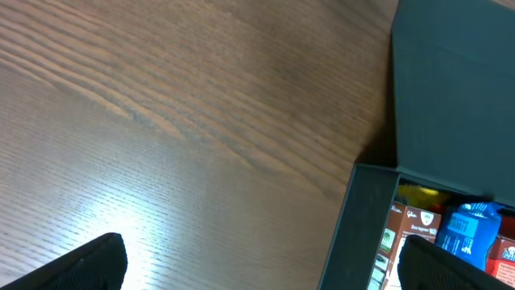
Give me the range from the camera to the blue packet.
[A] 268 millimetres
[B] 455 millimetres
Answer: [A]
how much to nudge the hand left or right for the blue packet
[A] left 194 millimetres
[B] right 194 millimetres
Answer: [B]
